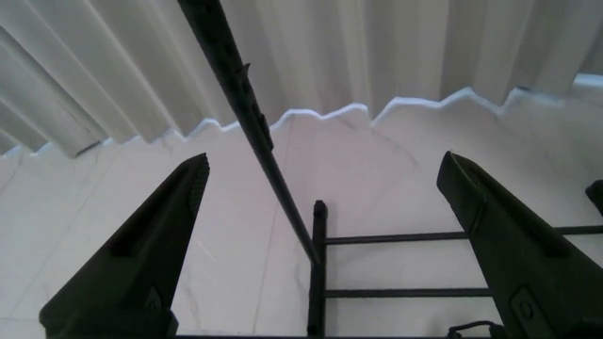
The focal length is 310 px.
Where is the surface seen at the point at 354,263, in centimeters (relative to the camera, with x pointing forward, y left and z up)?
(79.0, -14.4, -23.5)

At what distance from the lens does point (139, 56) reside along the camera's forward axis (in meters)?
1.039

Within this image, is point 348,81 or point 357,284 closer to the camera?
point 357,284

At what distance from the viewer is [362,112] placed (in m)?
1.143

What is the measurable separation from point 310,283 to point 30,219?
116.4cm

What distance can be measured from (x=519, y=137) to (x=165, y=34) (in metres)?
1.168

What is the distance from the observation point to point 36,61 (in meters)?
1.111

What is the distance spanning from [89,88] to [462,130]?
136.0 centimetres

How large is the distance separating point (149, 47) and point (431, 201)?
1.027 metres

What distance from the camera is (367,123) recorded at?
3.630ft

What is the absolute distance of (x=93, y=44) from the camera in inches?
40.29

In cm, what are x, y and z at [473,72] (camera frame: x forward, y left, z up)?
(102.1, -58.7, 33.7)

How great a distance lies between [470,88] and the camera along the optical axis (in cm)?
106.6

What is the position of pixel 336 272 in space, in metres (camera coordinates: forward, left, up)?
(0.785, -0.097, -0.258)

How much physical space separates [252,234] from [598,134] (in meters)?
1.044

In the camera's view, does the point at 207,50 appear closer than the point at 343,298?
Yes

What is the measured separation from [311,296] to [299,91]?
733 mm

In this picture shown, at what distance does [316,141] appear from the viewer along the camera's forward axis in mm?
1107

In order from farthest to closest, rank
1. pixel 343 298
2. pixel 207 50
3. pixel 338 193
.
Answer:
pixel 338 193, pixel 343 298, pixel 207 50

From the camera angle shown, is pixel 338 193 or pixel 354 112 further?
pixel 354 112

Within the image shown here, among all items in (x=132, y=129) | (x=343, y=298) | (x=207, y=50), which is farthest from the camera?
(x=132, y=129)

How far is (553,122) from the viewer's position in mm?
930

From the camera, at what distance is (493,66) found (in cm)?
95.9
